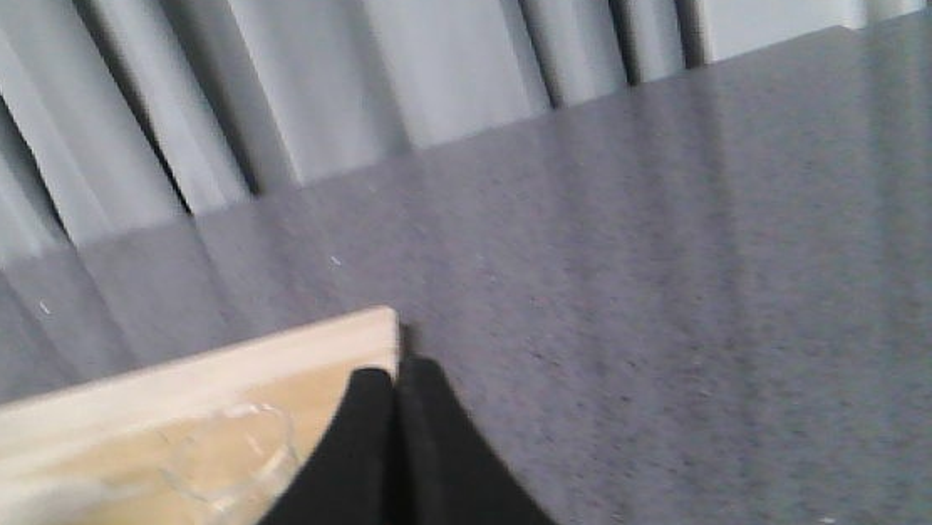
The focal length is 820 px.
<question>If the hand keeps moving straight where it points, how far until the fingertips are level with the wooden board seen at (57,467)? Reply in plain English.</question>
<answer>The gripper's remaining advance to be level with the wooden board seen at (57,467) is 26.8 centimeters.</answer>
<question>hmm, the wooden board seen at (57,467)... left of my hand or right? Reply in plain English.</question>
<answer>Measured against the claw, the wooden board seen at (57,467) lies left.</answer>
